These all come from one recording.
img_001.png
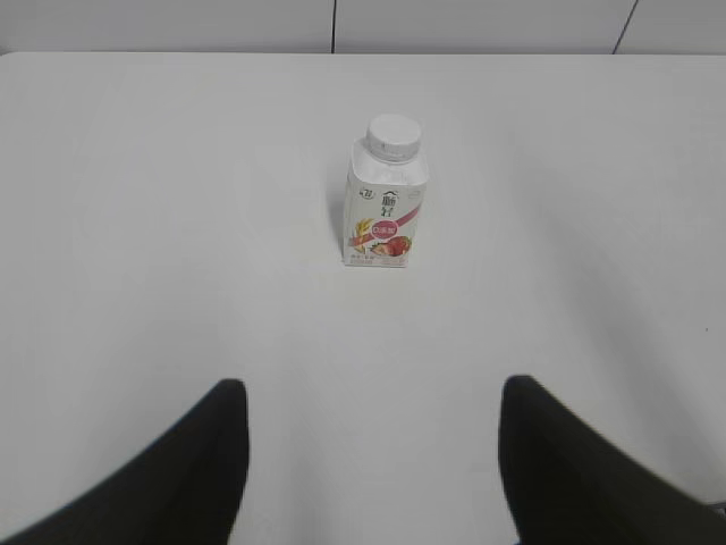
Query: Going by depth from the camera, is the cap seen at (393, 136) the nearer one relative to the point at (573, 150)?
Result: Yes.
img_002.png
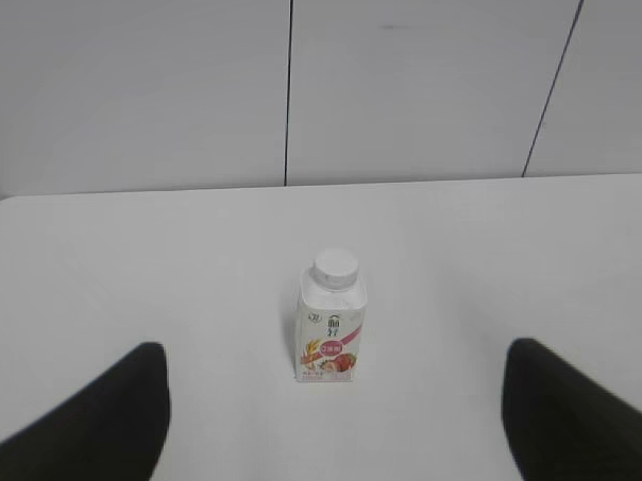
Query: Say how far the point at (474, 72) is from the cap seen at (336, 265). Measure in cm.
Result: 42.6
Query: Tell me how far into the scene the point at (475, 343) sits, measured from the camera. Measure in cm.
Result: 54.4
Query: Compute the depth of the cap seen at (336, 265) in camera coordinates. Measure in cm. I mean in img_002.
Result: 44.4
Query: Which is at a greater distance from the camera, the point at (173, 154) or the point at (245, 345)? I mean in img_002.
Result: point at (173, 154)
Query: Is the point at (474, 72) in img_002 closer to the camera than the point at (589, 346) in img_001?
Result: No.
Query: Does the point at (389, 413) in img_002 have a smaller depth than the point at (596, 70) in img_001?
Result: Yes.
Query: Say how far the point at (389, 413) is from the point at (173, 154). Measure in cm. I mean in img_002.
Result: 45.0
